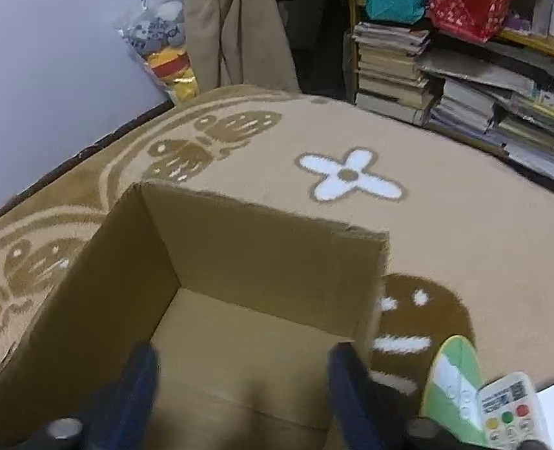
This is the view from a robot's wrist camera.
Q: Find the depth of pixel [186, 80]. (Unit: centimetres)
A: 111.9 cm.
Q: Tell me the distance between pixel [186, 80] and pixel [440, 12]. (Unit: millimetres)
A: 738 mm.
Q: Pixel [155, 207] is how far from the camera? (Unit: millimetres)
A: 225 mm.
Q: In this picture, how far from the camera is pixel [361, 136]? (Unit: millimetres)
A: 436 mm.
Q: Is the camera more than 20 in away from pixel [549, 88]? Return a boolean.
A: True
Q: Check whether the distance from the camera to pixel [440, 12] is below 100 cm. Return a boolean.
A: True
